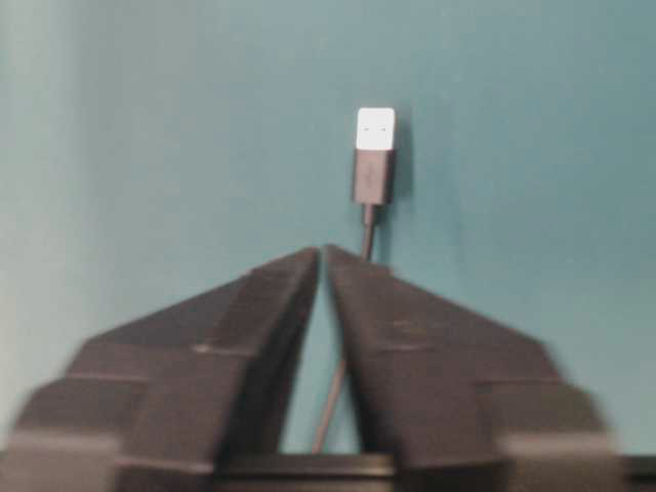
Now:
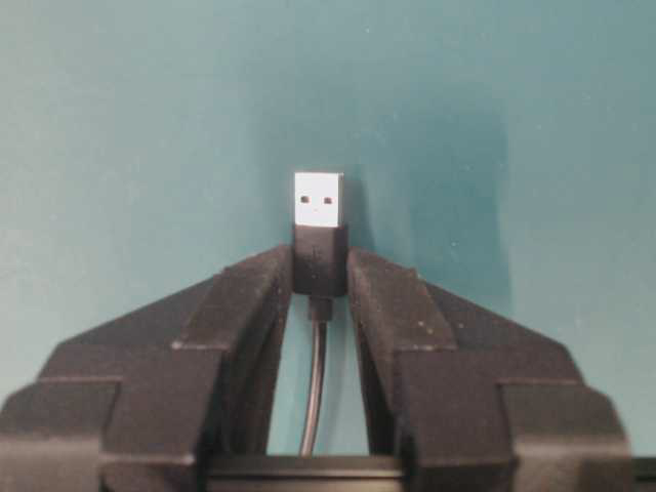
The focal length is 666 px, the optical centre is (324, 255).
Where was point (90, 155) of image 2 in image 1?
[211, 88]
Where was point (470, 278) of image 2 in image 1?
[486, 205]
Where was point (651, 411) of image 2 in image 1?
[616, 321]
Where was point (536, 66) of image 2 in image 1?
[547, 53]
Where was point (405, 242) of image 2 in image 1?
[440, 173]
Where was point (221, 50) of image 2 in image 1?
[322, 22]
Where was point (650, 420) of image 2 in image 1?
[615, 329]
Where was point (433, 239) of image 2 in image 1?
[461, 173]
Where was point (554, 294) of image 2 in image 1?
[547, 222]
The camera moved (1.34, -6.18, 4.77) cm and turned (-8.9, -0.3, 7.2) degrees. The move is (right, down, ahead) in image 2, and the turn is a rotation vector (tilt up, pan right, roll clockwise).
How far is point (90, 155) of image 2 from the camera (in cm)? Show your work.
Same point in image 1: (211, 88)
Lens distortion: small
Corrected for the turn = (211, 88) rotated by (8.9, 0.3, -7.2) degrees = (181, -10)
Disparity in y = -10 - 155 = -165 px
Pixels from centre = -10 - 255 = -265 px
Depth = (focal length * move down - pixels from centre * move ahead) / disparity = (666 * (-6.18) - (-265) * 4.77) / (-165) = (-4115.88 - (-1264.05)) / (-165) = -2851.83 / (-165) = 17.3 cm
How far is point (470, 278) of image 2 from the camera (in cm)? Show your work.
Same point in image 1: (486, 205)
Lens distortion: small
Corrected for the turn = (486, 205) rotated by (8.9, 0.3, -7.2) degrees = (480, 78)
Disparity in y = 78 - 278 = -200 px
Pixels from centre = 78 - 255 = -177 px
Depth = (focal length * move down - pixels from centre * move ahead) / disparity = (666 * (-6.18) - (-177) * 4.77) / (-200) = (-4115.88 - (-844.29)) / (-200) = -3271.59 / (-200) = 16.4 cm
